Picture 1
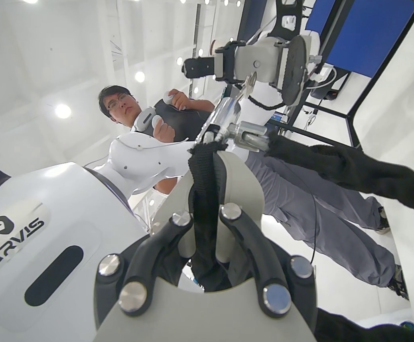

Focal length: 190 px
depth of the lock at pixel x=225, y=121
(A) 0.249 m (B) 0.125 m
(B) 0.125 m

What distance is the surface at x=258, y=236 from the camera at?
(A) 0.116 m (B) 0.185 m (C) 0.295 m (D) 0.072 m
(D) 0.072 m

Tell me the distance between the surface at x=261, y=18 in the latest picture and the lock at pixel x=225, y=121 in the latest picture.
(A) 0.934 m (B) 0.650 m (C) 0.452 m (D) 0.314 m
(A) 0.934 m

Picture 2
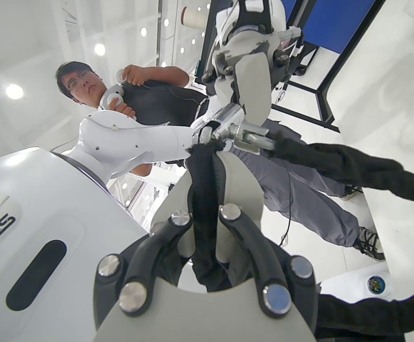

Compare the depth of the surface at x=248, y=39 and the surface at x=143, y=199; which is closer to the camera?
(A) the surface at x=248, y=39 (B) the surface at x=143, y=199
(A) the surface at x=248, y=39

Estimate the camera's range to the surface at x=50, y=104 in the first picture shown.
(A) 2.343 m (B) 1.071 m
(A) 2.343 m

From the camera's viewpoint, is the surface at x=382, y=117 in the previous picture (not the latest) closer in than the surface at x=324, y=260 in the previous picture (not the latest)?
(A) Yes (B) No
(A) Yes

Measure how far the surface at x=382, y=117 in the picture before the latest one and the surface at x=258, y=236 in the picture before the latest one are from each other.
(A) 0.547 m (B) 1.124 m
(A) 0.547 m

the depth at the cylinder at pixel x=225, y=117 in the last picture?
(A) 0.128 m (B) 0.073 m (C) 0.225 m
(A) 0.128 m

